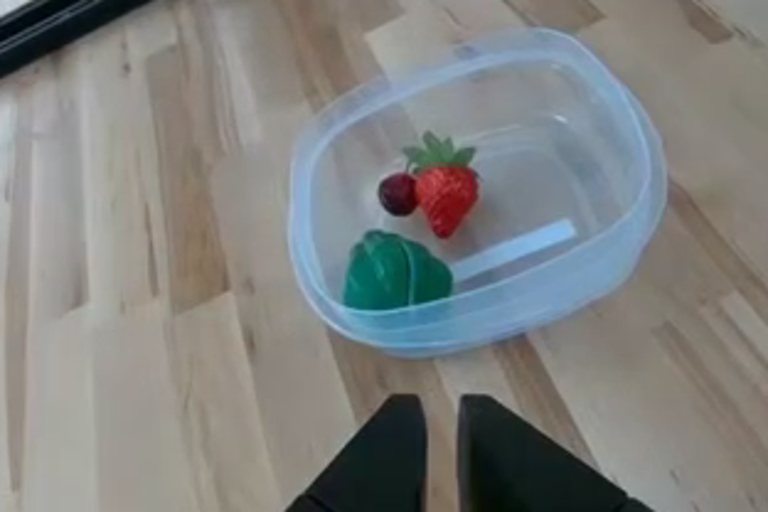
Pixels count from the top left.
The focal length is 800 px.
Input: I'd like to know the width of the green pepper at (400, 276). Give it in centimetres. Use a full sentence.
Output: The true width of the green pepper at (400, 276) is 4.5 centimetres.
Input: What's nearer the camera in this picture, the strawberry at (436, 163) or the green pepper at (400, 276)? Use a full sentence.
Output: Comparing the strawberry at (436, 163) with the green pepper at (400, 276), the nearer to the camera is the green pepper.
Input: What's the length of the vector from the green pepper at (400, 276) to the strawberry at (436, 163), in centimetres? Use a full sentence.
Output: Measured point to point, the green pepper at (400, 276) and the strawberry at (436, 163) are 8.5 centimetres apart.
